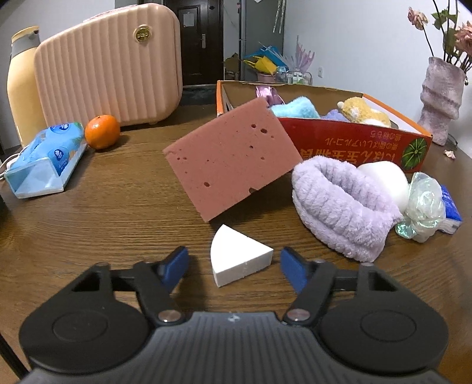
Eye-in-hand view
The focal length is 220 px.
The pink ribbed case at (94,68) lies at a distance from the pink sponge at (236,154) of about 33.5 centimetres.
The pink sponge at (236,154) is roughly 6.8 centimetres across.
From the viewpoint of this photo, the pink sponge at (236,154) is 17.9 centimetres away.
The distance from the yellow-and-white plush toy at (354,108) to the blue tissue pack at (48,148) is 49.5 centimetres.
